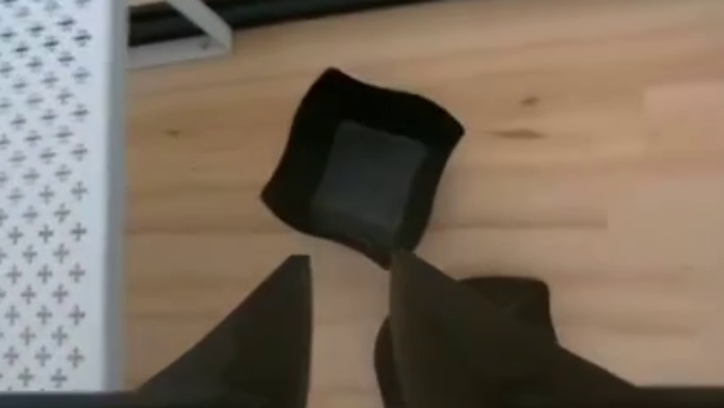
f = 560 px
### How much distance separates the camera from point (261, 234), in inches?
Around 13.2 inches.

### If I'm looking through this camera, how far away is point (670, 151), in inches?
Around 11.8 inches.

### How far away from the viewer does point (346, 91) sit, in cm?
Around 31.0 centimetres.

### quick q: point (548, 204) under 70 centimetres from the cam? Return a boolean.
True

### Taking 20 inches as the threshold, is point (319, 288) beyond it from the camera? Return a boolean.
False

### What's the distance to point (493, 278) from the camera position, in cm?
Around 30.7 centimetres.

